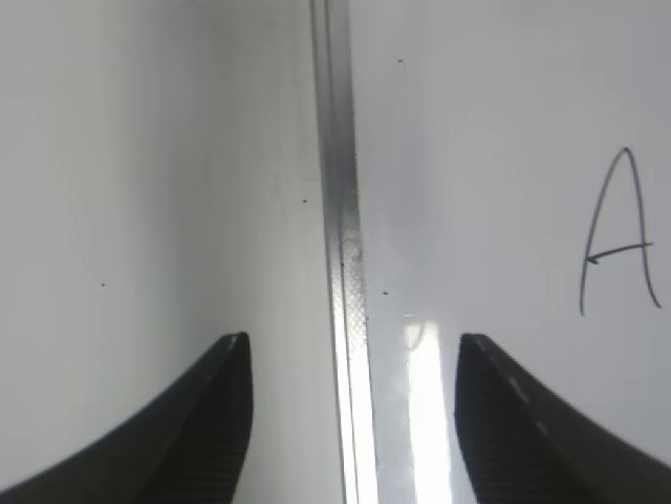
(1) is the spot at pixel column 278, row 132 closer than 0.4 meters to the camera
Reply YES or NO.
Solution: YES
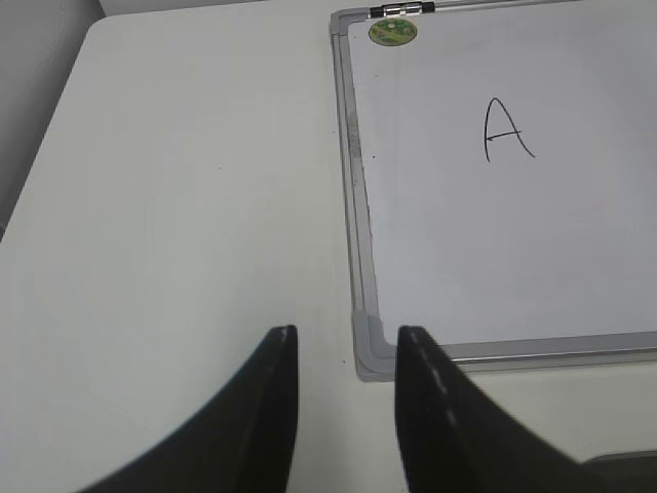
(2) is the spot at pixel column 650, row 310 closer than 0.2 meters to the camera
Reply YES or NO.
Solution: NO
